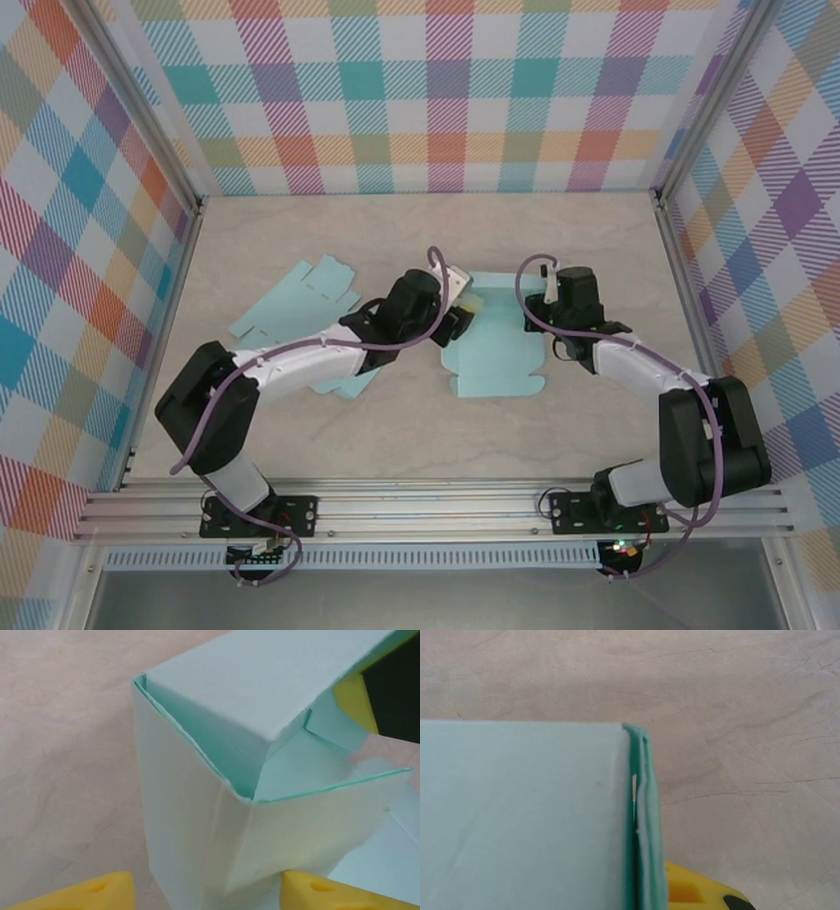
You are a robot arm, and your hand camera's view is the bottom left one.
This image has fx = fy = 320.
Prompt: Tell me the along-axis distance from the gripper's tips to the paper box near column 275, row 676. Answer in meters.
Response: approximately 0.017 meters

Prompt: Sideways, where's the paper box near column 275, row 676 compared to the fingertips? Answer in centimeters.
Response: 1.8 centimeters to the right

